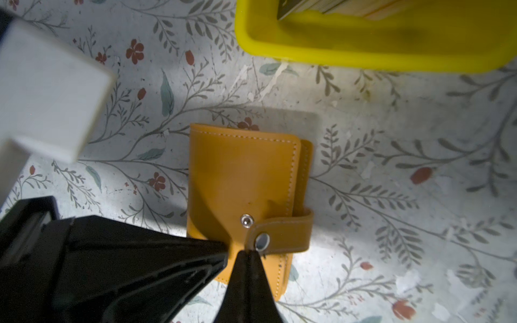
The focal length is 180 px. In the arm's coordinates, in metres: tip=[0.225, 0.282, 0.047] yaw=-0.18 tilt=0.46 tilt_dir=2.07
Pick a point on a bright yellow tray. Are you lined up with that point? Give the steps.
Bright yellow tray: pixel (447, 35)
Spot straight below the gripper: (263, 226)
Error right in the picture ≈ 0.092 m
Error up in the picture ≈ 0.105 m
Picture right, in the arm's axes = (cos(yaw), sin(yaw)) = (cos(-0.18), sin(-0.18)) = (0.984, -0.179)
Picture up, in the arm's axes = (-sin(yaw), cos(yaw)) = (0.179, 0.984)
Move = error right × picture right + error up × picture up = 0.092 × (0.984, -0.179) + 0.105 × (0.179, 0.984) = (0.109, 0.087) m
Target = tip + move = (0.225, 0.282) + (0.109, 0.087) = (0.334, 0.369) m
Distance to move = √(0.109² + 0.087²) = 0.139 m
Lined up (within 0.02 m)? 0.139 ≥ 0.02, so no
